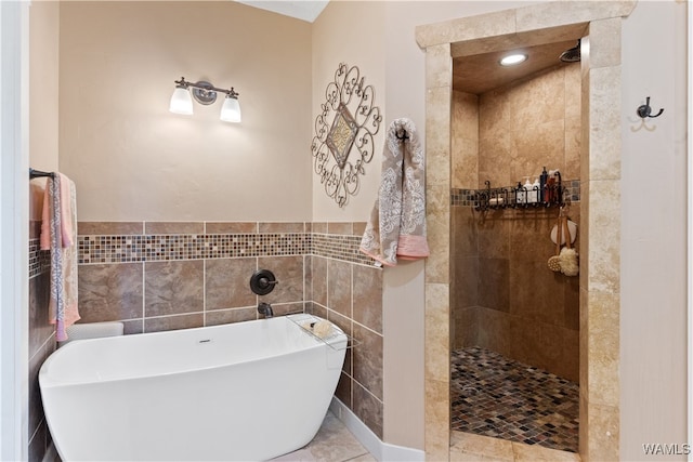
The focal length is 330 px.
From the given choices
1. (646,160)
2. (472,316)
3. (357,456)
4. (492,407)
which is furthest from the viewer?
(472,316)

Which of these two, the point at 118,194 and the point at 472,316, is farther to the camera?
the point at 472,316

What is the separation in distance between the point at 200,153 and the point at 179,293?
0.97 meters

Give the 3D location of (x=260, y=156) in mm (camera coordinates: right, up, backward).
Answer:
(-639, 555, -2484)

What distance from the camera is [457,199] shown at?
327 centimetres

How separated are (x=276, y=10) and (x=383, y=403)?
9.12 feet

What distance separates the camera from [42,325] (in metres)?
1.67

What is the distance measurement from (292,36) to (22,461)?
9.02ft

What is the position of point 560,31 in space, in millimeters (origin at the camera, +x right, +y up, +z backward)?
(993, 925, -1553)

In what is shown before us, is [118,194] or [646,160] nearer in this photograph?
[646,160]

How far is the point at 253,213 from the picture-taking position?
2.46 m

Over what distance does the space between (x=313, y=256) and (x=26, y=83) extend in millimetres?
1923

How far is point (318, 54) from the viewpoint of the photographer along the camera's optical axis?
255 cm

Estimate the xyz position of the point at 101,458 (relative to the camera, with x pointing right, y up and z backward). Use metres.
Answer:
(-1.07, -1.00, -1.46)

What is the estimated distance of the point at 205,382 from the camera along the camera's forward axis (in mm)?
1575

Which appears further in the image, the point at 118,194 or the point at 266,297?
the point at 266,297

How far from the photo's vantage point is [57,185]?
62.2 inches

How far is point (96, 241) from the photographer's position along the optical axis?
2.04 meters

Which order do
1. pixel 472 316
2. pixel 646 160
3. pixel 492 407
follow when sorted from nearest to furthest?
pixel 646 160 < pixel 492 407 < pixel 472 316

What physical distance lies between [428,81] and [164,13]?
1.82m

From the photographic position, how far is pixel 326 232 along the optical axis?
2.42 metres

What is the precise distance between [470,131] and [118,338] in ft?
10.9

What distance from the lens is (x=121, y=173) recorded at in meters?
2.10
